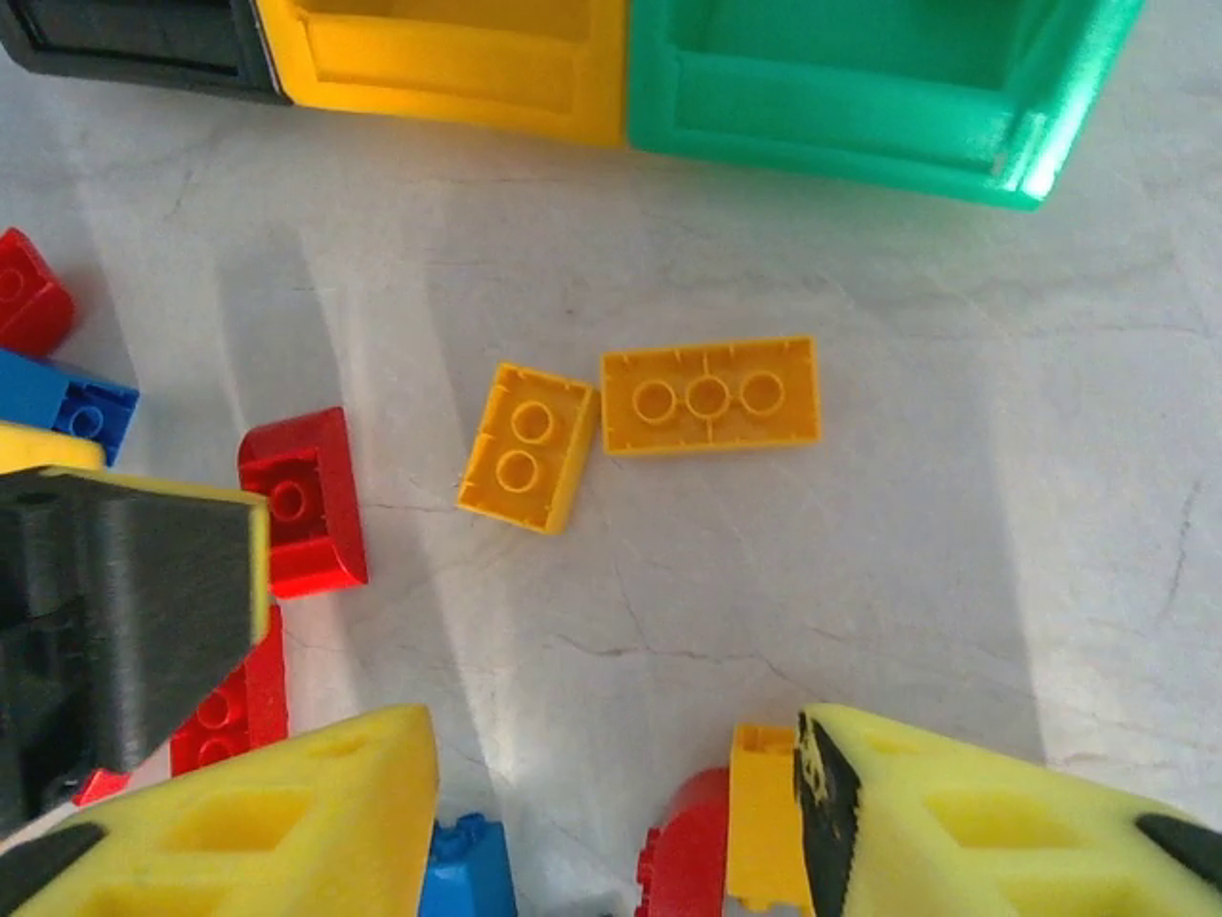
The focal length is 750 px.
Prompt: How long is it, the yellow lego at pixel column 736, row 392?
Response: 63 mm

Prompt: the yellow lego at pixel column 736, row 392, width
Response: 32 mm

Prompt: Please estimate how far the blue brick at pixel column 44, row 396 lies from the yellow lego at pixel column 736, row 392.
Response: 239 mm

